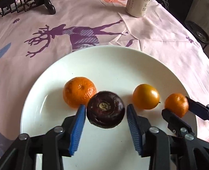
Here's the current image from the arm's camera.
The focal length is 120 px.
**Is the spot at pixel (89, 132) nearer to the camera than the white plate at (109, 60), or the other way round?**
the spot at pixel (89, 132)

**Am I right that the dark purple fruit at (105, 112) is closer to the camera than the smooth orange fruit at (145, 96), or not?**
yes

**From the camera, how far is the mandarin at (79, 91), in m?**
0.148 metres

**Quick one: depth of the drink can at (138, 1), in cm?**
26.7 centimetres

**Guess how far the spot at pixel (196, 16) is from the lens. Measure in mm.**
957 millimetres

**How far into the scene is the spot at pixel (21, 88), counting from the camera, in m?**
0.173 metres

